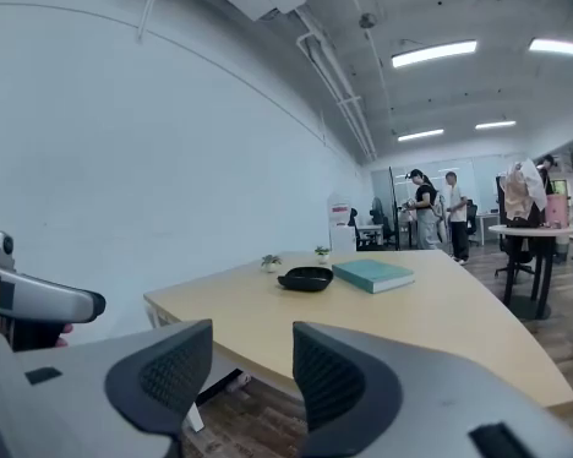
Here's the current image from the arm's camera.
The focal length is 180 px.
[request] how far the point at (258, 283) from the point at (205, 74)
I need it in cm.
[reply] approx. 134.1 cm
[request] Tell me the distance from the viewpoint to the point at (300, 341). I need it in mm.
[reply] approx. 97 mm
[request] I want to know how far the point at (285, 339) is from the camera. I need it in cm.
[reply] approx. 31.5 cm
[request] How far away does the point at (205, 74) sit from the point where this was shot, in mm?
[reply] approx. 938 mm
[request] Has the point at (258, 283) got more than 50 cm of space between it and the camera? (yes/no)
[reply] yes
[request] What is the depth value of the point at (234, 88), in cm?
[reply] approx. 117.3 cm
